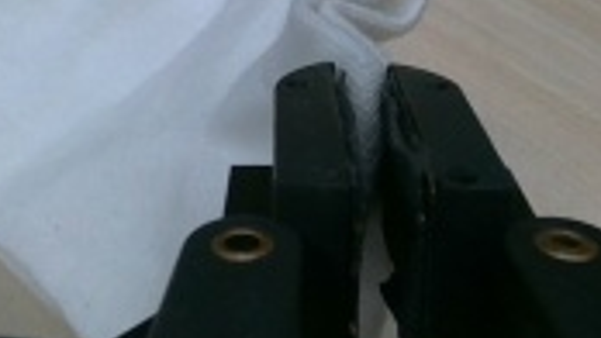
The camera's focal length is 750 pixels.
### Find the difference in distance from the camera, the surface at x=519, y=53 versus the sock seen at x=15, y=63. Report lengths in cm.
2.9 centimeters

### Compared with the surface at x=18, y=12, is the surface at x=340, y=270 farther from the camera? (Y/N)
N

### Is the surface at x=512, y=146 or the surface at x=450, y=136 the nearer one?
the surface at x=450, y=136

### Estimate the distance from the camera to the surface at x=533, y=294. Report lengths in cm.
6.6 centimeters

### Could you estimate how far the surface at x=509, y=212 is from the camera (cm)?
7.6 centimeters

